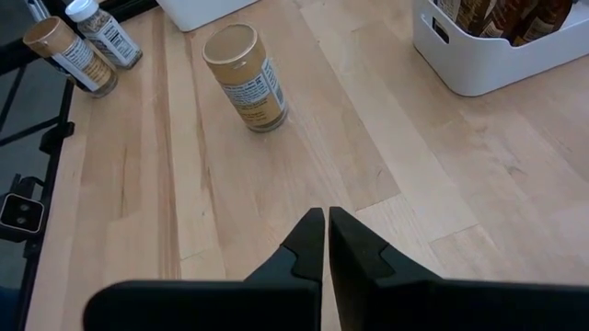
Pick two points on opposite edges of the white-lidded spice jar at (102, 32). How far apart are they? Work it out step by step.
Actual size: about 5.0 cm
Edges: (93, 42), (116, 20)
Apparent size = sqrt((116 - 93)^2 + (42 - 20)^2) = 32 px
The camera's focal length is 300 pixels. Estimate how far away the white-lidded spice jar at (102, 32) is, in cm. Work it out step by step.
Distance from the camera = focal length * actual size / apparent size = 300 * 5.0 / 32 = 46.9 cm
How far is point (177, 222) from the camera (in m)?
0.33
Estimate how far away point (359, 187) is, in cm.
29.7
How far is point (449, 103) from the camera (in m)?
0.32
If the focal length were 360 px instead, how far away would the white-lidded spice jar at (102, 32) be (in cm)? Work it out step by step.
Distance from the camera = focal length * actual size / apparent size = 360 * 5.0 / 32 = 56.2 cm
